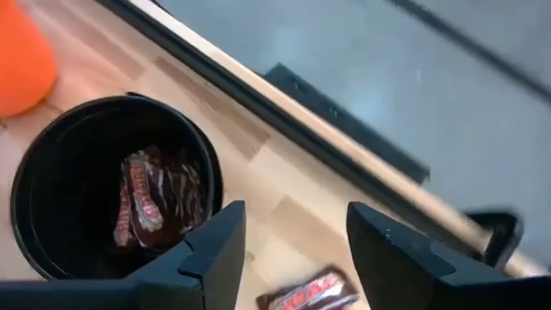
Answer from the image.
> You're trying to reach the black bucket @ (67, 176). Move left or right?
Left, judging by the image.
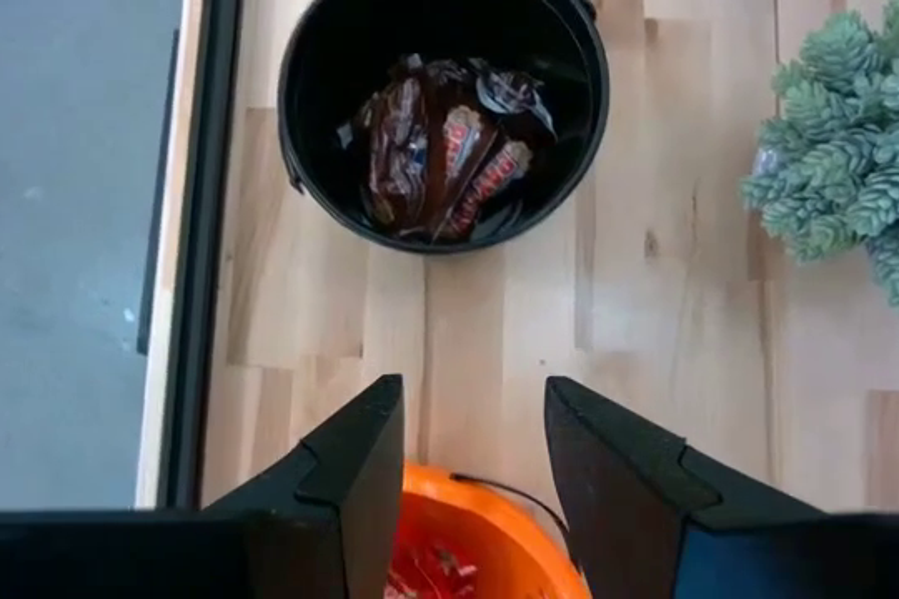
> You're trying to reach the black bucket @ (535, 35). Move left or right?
Right, judging by the image.
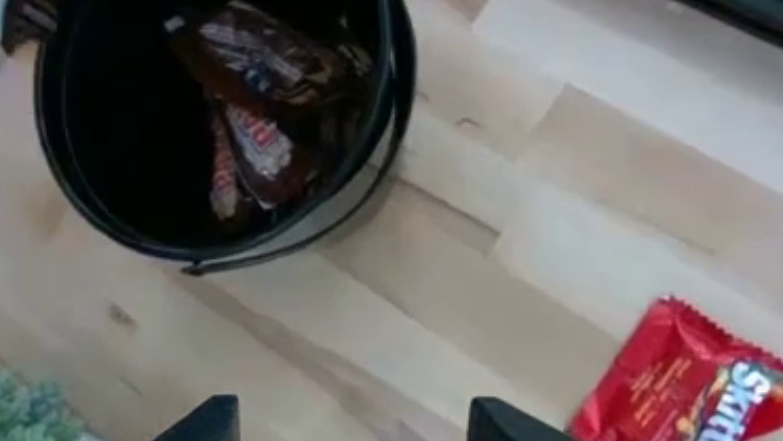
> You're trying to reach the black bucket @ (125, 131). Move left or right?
Left, judging by the image.
